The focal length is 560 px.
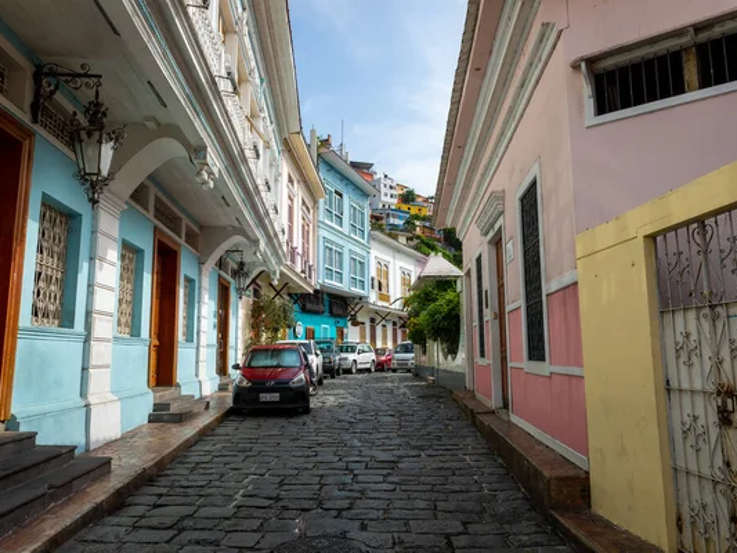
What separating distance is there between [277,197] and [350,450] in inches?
529

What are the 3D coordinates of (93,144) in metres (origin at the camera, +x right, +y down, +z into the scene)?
(-2.78, -1.33, 5.60)

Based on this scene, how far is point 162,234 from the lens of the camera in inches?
379

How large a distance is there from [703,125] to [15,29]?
5.89 meters

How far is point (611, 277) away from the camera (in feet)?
12.6

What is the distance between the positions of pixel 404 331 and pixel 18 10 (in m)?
41.2

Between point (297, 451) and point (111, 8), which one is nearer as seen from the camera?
point (111, 8)

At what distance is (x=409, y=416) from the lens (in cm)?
1039

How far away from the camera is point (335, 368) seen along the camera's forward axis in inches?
901

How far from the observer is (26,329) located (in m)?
5.31

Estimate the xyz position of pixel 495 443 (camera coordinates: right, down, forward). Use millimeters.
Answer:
(1586, 2082, 7072)

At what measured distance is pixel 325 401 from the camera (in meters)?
13.2

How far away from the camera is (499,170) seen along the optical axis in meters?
8.46

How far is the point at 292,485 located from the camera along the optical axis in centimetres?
551

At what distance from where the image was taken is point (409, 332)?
21617 millimetres

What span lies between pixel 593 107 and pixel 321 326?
26.4 m

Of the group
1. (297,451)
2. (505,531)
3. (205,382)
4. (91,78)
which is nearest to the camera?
(505,531)

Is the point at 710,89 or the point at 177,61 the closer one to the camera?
the point at 710,89

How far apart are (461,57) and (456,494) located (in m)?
5.71

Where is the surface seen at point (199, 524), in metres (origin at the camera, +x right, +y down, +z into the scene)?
(-1.32, 1.94, 4.36)

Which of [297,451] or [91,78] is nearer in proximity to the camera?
[91,78]

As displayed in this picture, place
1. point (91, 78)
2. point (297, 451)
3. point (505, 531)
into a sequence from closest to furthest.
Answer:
point (505, 531) < point (91, 78) < point (297, 451)

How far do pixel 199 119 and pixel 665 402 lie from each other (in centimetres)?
583
